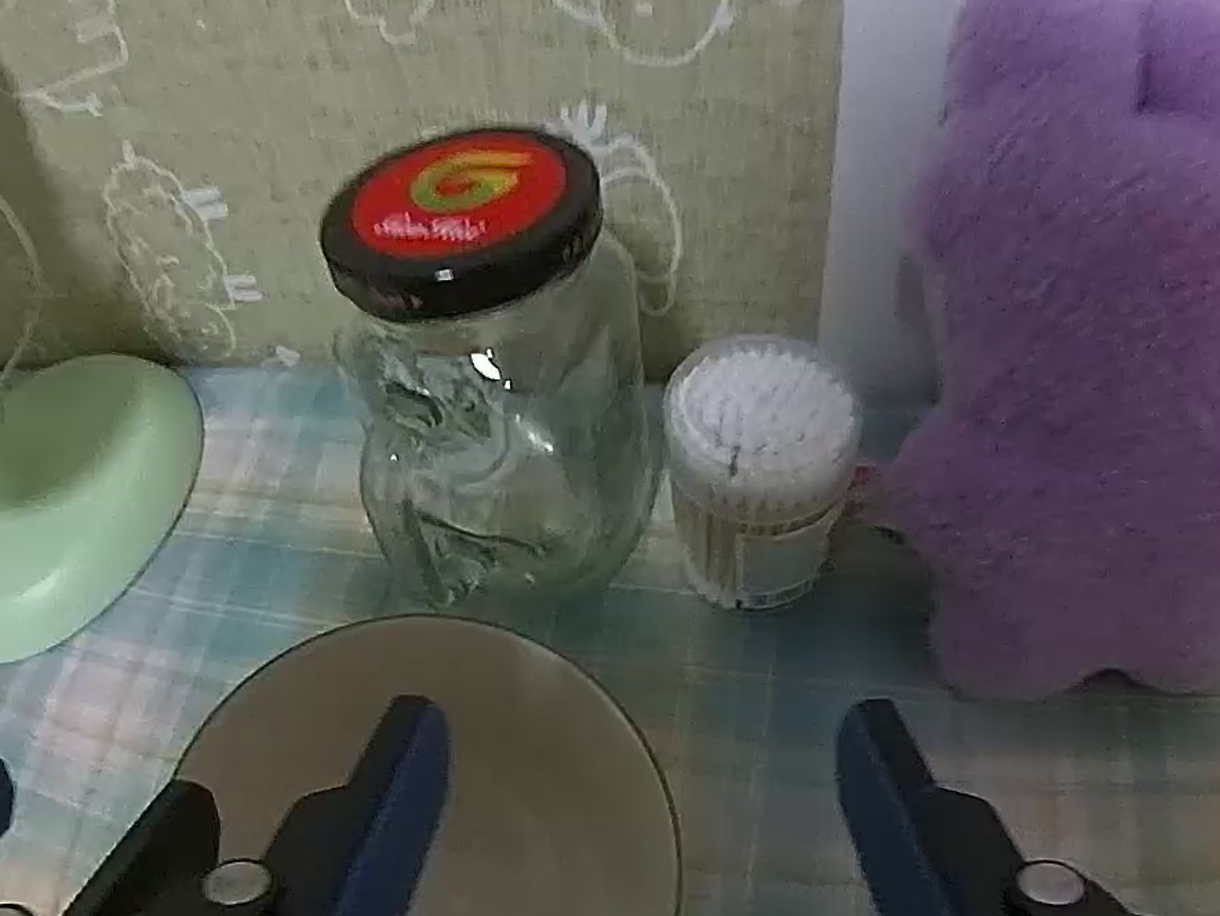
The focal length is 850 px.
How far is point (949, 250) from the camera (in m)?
0.211
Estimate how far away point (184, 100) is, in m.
0.270
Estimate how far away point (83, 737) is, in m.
0.260
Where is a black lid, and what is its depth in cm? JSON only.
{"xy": [458, 225], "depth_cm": 18.8}
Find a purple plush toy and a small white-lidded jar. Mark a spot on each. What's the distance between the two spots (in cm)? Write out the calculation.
Purple plush toy: pixel (1125, 250), depth ~ 17.9 cm
Small white-lidded jar: pixel (757, 418), depth ~ 23.5 cm
Offset across the image ~ 9.5 cm
Depth offset = 23.5 - 17.9 = 5.6 cm
Straight-line distance = sqrt(offset across the image**2 + depth offset**2) = sqrt(9.5**2 + 5.6**2) = 11.0 cm
